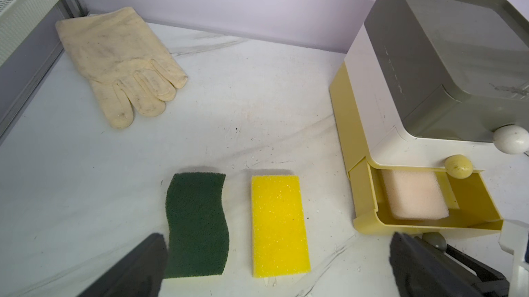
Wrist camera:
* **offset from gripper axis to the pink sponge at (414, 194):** 0.180 m right and 0.142 m down
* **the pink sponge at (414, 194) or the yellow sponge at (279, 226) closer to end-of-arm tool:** yellow sponge
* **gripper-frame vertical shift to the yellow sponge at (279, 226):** 0.165 m down
